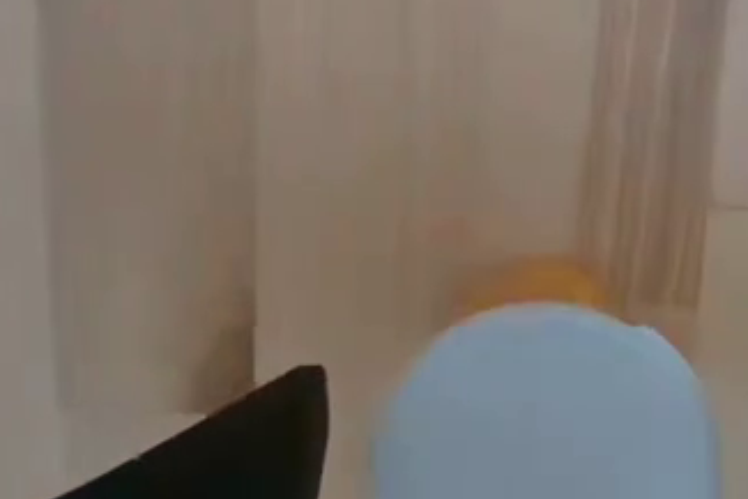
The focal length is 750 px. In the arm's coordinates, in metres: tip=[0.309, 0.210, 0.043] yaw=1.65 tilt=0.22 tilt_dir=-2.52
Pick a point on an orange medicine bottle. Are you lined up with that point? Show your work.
Orange medicine bottle: at (542, 467)
Going straight down, the gripper lands at: (541, 392)
Offset right in the picture ~ 0.001 m
Offset up in the picture ~ -0.003 m
Picture right, in the arm's axes = (cos(yaw), sin(yaw)) = (cos(1.65), sin(1.65)) = (-0.079, 0.997)
Picture up, in the arm's axes = (-sin(yaw), cos(yaw)) = (-0.997, -0.079)
Move = offset right * picture right + offset up * picture up = 0.001 * (-0.079, 0.997) + (-0.003) * (-0.997, -0.079) = (0.003, 0.001) m
Goal = tip + move = (0.309, 0.210) + (0.003, 0.001) = (0.312, 0.211) m
Length of the move = sqrt(0.003**2 + 0.001**2) = 0.003 m
Lined up (within 0.02 m)? 0.003 < 0.02, so yes
